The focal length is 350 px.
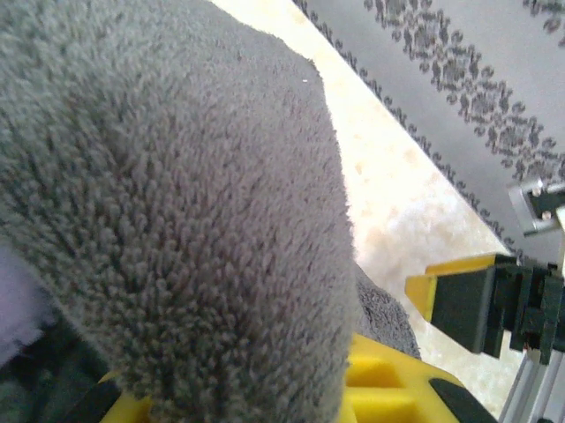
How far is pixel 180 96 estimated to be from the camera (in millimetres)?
64

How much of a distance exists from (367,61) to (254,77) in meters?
0.52

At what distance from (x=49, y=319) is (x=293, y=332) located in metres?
0.20

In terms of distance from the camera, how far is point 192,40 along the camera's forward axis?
0.233 ft

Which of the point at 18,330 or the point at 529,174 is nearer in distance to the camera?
the point at 18,330

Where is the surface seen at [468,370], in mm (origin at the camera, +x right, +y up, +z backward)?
(224, -183, -401)

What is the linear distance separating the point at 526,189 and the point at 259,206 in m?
0.26

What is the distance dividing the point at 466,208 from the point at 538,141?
11.8cm

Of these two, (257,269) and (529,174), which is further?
(529,174)

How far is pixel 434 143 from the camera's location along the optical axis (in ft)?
1.76

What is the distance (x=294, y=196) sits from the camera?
68 millimetres

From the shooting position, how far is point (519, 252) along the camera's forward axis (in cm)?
54.3

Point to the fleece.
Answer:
(195, 204)

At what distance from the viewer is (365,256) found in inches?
15.75

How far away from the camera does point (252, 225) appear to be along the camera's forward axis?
6.2 centimetres

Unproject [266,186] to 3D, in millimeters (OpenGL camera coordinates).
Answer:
(-2, 5, -65)

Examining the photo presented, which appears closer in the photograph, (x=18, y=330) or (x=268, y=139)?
(x=268, y=139)

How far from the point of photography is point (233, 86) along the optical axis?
0.229 ft
